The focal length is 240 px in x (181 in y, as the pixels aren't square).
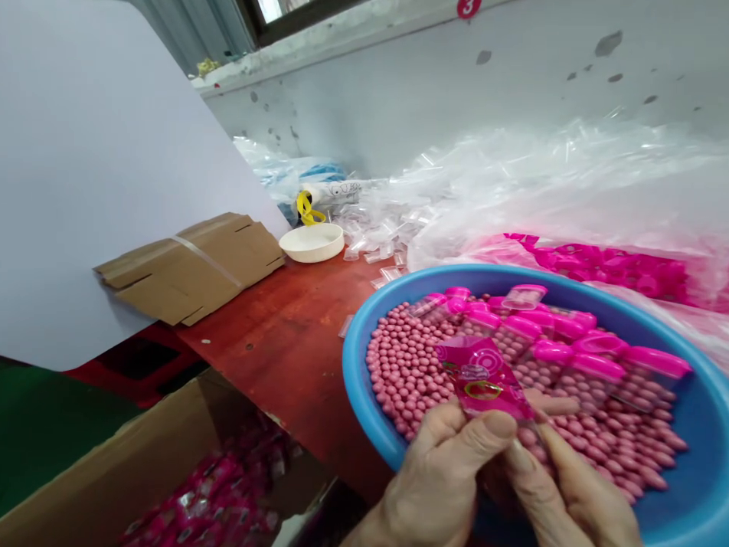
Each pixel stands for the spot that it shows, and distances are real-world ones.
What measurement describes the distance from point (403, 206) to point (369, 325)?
0.42 m

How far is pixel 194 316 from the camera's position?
477mm

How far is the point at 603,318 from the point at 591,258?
0.17 meters

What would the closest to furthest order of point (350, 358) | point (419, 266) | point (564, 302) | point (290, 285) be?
point (350, 358)
point (564, 302)
point (419, 266)
point (290, 285)

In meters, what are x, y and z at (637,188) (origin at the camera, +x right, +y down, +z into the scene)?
(0.304, -0.126, 0.275)

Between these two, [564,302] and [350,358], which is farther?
[564,302]

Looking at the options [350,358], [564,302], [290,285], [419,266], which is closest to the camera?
[350,358]

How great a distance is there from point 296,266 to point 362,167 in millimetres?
607

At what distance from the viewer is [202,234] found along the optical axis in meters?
0.46

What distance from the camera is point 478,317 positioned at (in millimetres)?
317

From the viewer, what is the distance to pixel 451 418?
16.3 cm

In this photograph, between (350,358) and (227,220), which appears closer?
(350,358)

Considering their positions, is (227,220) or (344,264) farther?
(344,264)

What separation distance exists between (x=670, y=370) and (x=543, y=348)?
0.305ft

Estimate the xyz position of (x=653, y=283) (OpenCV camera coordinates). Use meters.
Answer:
(0.419, 0.020, 0.359)

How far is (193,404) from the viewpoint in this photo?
508mm

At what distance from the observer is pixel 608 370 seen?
0.24 m

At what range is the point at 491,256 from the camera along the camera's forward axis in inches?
15.01

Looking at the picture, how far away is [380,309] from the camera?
0.33 m

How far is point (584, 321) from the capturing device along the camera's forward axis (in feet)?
0.93

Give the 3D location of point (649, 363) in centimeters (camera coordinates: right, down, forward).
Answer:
(26.9, 11.2, 23.4)

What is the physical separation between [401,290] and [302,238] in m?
0.42

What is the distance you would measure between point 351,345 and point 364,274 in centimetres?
28.9
